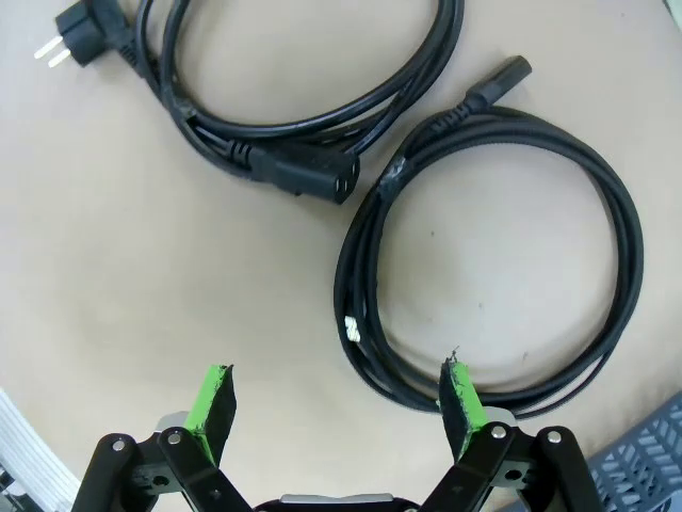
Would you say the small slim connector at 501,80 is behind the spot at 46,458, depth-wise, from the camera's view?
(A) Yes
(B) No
B
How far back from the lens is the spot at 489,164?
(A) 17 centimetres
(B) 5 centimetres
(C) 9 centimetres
A
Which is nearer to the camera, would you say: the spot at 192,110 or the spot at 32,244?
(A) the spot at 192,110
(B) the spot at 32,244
A
